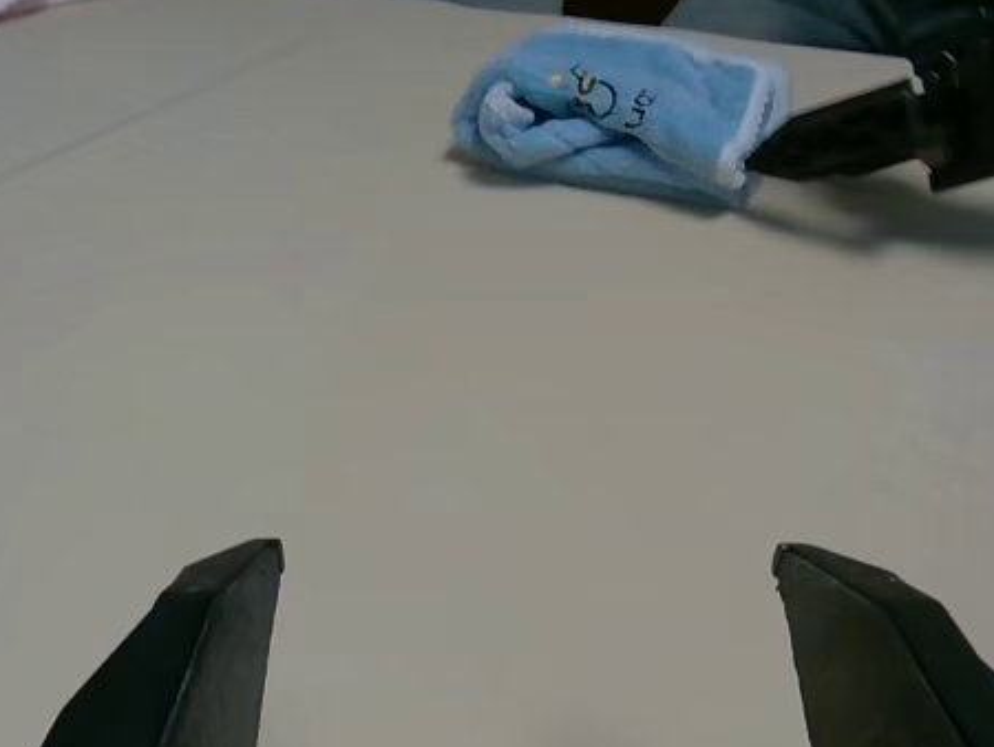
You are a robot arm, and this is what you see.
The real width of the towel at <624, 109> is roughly 8.1 centimetres.
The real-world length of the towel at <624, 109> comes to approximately 14.6 centimetres.
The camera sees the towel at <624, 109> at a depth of 41.8 centimetres.
